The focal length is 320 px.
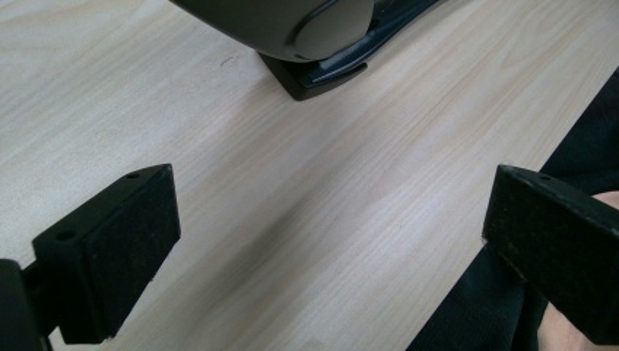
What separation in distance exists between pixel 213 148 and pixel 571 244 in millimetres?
147

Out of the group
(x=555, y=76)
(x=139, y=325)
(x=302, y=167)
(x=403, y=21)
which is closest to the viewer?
(x=139, y=325)

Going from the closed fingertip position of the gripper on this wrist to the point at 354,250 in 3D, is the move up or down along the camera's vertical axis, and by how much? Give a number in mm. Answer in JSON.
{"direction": "down", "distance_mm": 38}

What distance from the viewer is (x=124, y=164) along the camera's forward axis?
15.4 cm

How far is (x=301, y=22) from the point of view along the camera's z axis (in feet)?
0.338

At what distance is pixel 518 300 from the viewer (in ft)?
0.640

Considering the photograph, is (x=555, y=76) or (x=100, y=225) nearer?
(x=100, y=225)

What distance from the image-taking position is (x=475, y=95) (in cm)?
21.1

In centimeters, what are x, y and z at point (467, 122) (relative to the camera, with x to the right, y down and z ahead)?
(10.3, -3.5, 20.5)

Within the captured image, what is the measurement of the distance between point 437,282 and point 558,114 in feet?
0.510

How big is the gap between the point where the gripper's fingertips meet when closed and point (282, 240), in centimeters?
6.4

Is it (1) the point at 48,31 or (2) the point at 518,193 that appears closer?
(2) the point at 518,193

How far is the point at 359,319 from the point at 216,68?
0.507 ft

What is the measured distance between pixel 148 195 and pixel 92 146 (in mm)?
101

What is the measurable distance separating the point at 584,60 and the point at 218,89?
0.274m

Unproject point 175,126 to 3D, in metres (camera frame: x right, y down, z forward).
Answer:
(-0.069, -0.025, 0.163)

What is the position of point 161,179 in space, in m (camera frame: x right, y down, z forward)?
(-0.039, 0.001, 0.084)

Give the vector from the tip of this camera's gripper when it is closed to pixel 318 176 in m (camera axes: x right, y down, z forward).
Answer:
(-0.005, -0.002, 0.063)

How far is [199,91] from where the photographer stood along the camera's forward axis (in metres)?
0.170

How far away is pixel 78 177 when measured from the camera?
14.8cm

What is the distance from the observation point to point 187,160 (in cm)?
16.1

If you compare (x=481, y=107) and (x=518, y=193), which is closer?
(x=518, y=193)

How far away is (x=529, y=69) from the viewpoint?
0.746ft

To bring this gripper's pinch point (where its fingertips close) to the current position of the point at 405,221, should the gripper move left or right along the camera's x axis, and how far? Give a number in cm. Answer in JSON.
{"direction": "right", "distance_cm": 4.4}

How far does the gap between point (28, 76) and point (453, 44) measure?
24.7 cm

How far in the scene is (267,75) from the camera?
7.12 inches

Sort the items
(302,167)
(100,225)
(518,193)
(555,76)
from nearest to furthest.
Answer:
(100,225)
(518,193)
(302,167)
(555,76)
